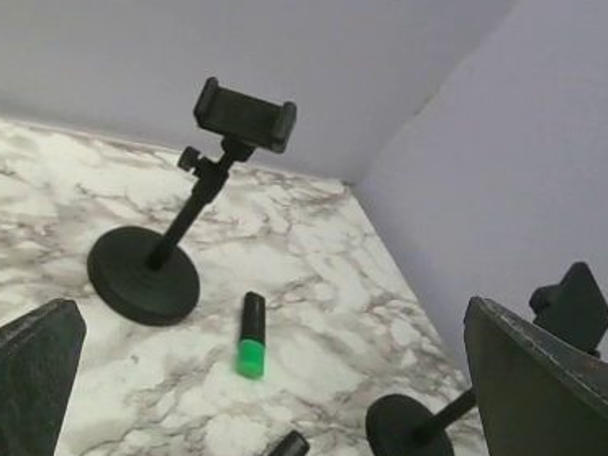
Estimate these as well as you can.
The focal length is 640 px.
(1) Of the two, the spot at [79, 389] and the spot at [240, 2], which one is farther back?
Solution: the spot at [240, 2]
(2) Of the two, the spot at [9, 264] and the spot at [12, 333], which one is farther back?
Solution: the spot at [9, 264]
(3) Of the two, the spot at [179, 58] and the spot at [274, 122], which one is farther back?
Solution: the spot at [179, 58]
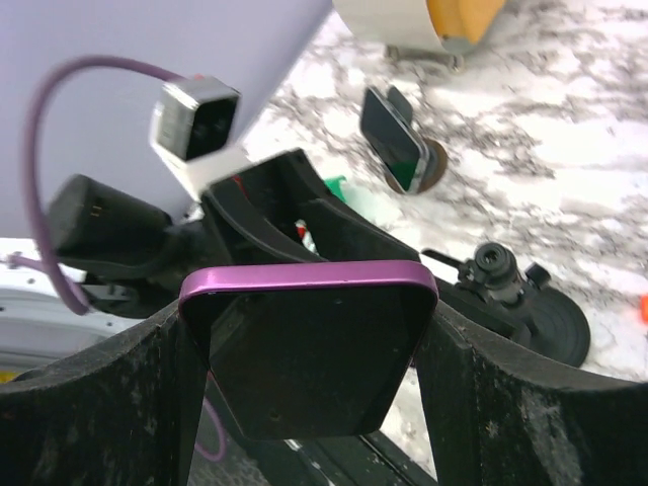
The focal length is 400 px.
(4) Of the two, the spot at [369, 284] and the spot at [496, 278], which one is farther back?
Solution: the spot at [496, 278]
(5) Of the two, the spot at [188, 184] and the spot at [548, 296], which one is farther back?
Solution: the spot at [548, 296]
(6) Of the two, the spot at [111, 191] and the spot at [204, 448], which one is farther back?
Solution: the spot at [204, 448]
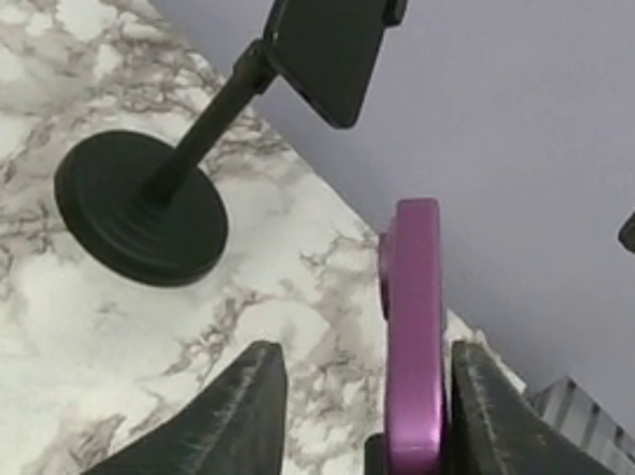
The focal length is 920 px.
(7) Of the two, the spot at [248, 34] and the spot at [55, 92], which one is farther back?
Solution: the spot at [248, 34]
